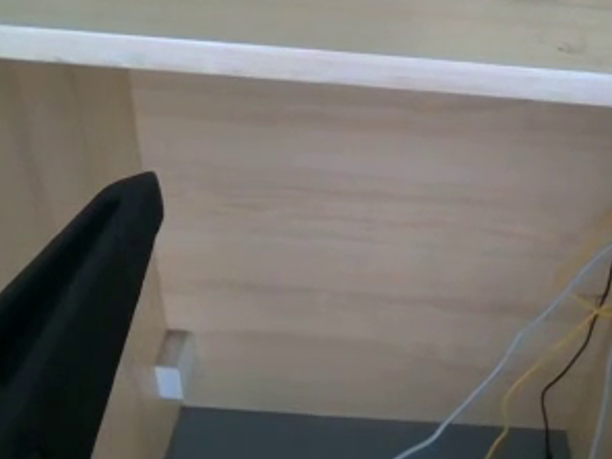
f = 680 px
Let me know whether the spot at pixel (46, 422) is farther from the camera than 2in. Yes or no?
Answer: Yes.
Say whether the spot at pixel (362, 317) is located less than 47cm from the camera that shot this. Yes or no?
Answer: No.
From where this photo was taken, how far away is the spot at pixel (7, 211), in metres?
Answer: It's about 0.680m away.
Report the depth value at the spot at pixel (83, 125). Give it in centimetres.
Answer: Somewhere near 80.9cm.
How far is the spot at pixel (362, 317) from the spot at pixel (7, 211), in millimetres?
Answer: About 641mm.
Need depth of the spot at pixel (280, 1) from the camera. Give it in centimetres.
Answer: Approximately 41.8cm.
